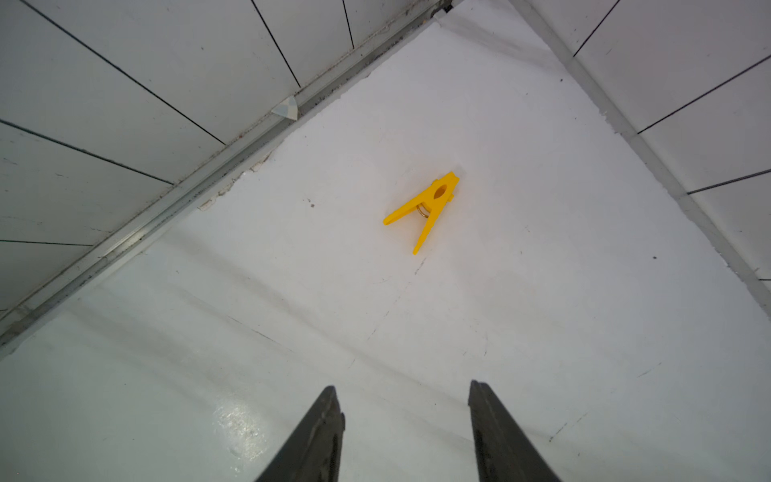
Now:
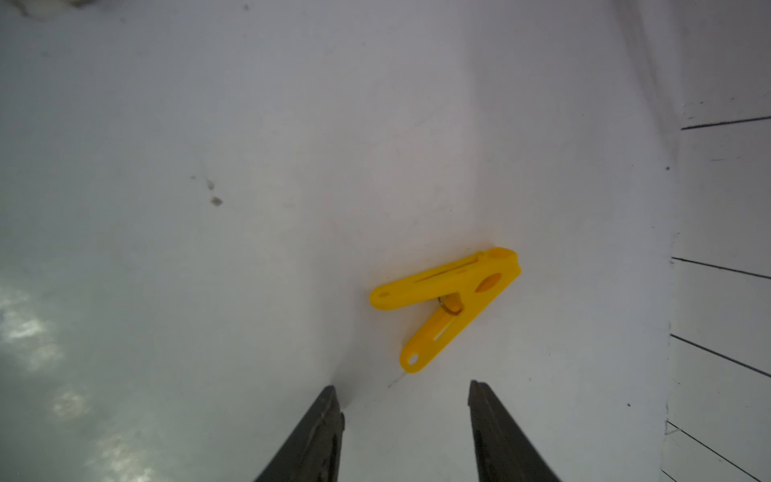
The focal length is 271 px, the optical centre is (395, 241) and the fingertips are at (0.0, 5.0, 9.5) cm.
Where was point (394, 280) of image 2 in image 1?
[394, 211]
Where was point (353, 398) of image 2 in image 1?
[393, 286]
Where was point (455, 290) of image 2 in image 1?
[421, 201]
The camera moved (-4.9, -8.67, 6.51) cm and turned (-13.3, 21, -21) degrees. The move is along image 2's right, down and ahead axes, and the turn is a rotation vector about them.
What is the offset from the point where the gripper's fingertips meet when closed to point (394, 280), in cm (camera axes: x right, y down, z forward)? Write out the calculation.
In image 1: (394, 211)
Lens distortion: small
With the camera's turn undone = (394, 211) rotated by (13.3, -21, 21) degrees = (314, 123)
Disparity in y = 123 - 280 = -157 px
Pixels from centre = 123 - 241 = -118 px
Depth = (focal length × move down - pixels from centre × move ahead) / disparity = (271 × (-8.67) - (-118) × 6.51) / (-157) = (-2349.57 - (-768.18)) / (-157) = -1581.39 / (-157) = 10.1 cm
Right of the camera = (x - centre x) × depth / focal length = (394 - 395) × 10.1 / 271 = 0.0 cm
Down from the camera = (y - centre y) × depth / focal length = (280 - 241) × 10.1 / 271 = 1.5 cm
Offset = (right, down, depth) - fingertips = (0.0, 1.5, 10.1) - (0.0, 5.0, 9.5) = (0.0, -3.5, 0.6) cm
Between the fingers? no
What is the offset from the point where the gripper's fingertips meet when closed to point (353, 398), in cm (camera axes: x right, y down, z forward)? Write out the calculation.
In image 1: (393, 286)
Lens distortion: small
With the camera's turn undone = (393, 286) rotated by (13.3, -21, 21) degrees = (285, 201)
Disparity in y = 201 - 398 = -197 px
Pixels from centre = 201 - 241 = -40 px
Depth = (focal length × move down - pixels from centre × move ahead) / disparity = (271 × (-8.67) - (-40) × 6.51) / (-197) = (-2349.57 - (-260.4)) / (-197) = -2089.17 / (-197) = 10.6 cm
Right of the camera ≈ -1.7 cm
Down from the camera ≈ 5.8 cm
Offset = (right, down, depth) - fingertips = (-1.7, 5.8, 10.6) - (0.0, 5.0, 9.5) = (-1.7, 0.8, 1.1) cm
Between the fingers? maybe
